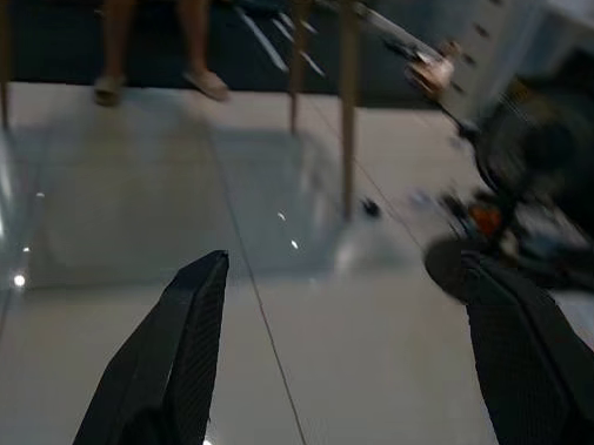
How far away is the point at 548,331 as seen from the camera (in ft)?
0.27

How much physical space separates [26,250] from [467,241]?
4.073 feet

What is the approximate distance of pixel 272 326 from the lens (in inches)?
43.93

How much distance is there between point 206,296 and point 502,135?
1.23 meters

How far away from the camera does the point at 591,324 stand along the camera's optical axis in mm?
924

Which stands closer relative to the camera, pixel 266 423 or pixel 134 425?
pixel 134 425

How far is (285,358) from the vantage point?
105.5 centimetres

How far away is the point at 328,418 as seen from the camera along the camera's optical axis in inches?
37.93

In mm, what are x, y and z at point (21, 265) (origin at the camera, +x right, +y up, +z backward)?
(-647, -102, -1119)

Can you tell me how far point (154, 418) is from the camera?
0.225 feet

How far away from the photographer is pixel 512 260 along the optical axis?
1.46 meters

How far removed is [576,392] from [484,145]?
1.23 metres

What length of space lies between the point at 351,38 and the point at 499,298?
4.077ft

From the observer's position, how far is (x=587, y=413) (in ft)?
0.23

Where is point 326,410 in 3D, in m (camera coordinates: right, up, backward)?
(0.059, -0.378, -0.976)

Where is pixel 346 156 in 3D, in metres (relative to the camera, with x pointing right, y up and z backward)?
(0.144, 0.194, -1.399)

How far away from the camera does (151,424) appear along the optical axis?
0.07 m
